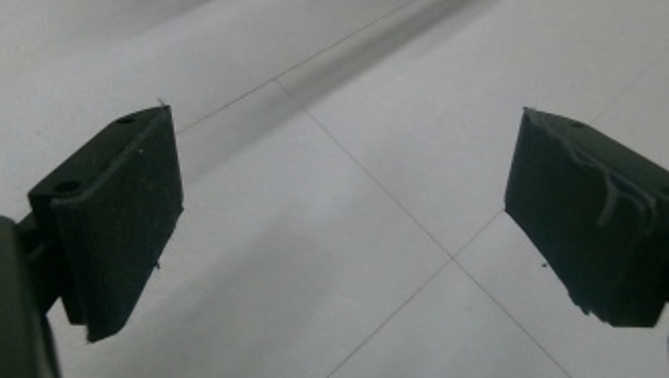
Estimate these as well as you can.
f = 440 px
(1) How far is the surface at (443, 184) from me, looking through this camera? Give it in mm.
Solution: 157mm.
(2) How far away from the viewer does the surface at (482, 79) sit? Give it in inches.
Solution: 7.2in.
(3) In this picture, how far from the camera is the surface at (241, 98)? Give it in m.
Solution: 0.163m.
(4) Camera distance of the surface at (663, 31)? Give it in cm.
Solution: 21.3cm.
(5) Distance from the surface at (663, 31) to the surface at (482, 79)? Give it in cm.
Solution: 10.4cm.
